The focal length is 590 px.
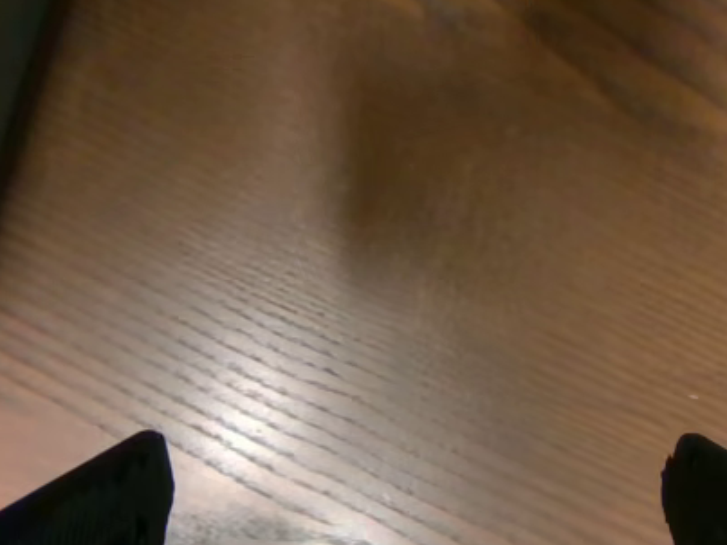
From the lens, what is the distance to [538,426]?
212 mm

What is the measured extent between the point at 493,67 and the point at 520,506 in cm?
16.0

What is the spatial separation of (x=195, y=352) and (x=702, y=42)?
0.21m

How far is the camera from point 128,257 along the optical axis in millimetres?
211

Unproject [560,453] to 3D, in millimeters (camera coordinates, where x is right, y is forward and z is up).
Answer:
(73, 213, -67)

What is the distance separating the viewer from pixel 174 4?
201 millimetres

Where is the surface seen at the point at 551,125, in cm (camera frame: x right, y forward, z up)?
(6.6, 20.0, 5.2)

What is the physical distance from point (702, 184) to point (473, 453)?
128mm

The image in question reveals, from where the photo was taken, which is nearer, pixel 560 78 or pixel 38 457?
pixel 560 78

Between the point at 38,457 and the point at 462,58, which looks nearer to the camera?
the point at 462,58

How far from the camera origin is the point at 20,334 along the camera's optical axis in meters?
0.21

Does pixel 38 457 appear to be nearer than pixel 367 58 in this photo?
No

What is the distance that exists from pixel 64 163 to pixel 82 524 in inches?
6.35

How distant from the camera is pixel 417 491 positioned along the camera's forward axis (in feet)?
0.71

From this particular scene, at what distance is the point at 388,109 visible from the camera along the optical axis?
20.1cm

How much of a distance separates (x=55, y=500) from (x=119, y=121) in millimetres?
160

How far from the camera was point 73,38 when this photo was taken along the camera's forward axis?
0.20 metres

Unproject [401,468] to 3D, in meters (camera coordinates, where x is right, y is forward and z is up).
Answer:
(0.014, 0.216, -0.072)

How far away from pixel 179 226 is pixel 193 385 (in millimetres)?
57

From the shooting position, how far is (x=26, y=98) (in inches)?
8.10

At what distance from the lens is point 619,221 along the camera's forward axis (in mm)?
202
